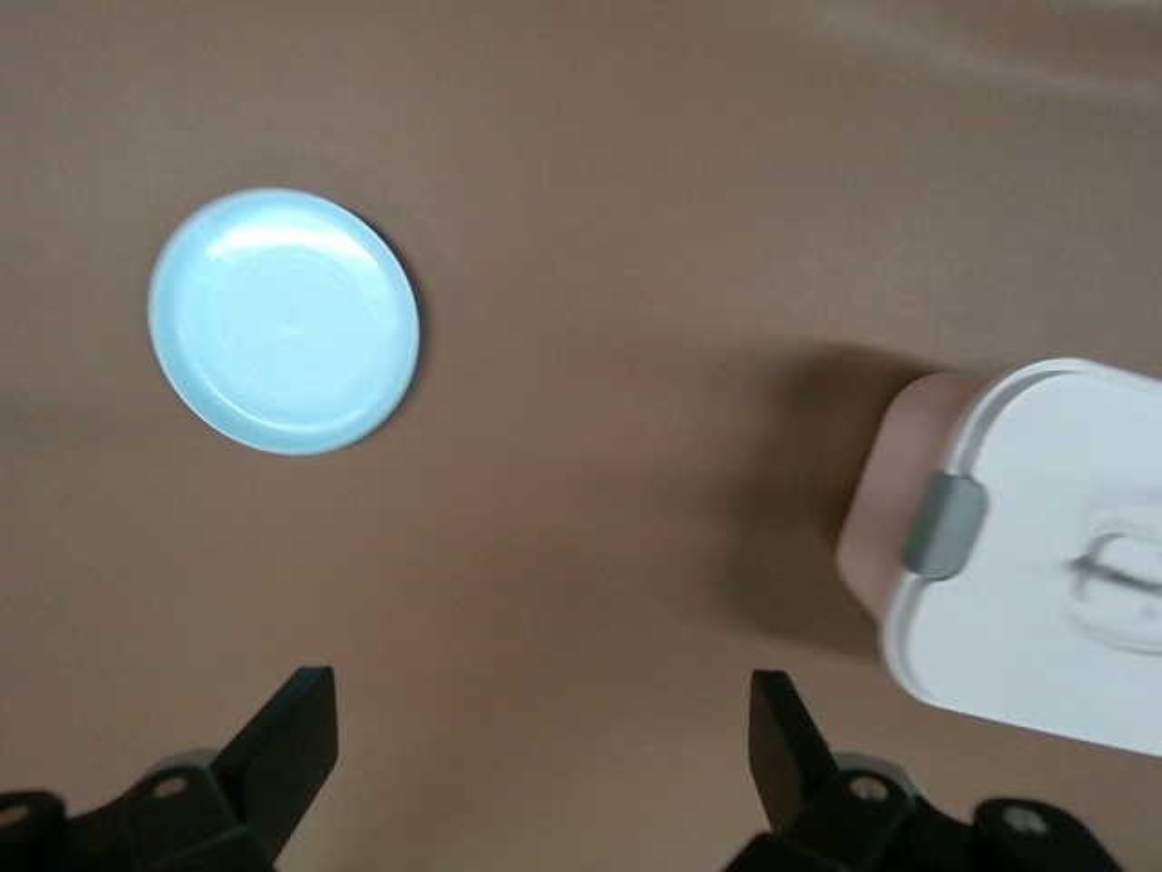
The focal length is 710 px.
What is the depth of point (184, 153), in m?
0.486
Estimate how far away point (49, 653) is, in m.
0.556
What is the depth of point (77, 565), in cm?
54.3
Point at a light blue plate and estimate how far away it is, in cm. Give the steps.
Pixel: (284, 322)
Edge pixels: (149, 321), (418, 321)
Apparent span = 418 - 149 = 269 px
Real span ≈ 18.8 cm
Depth = focal length * real span / apparent span = 710 * 18.8 / 269 = 49.6 cm
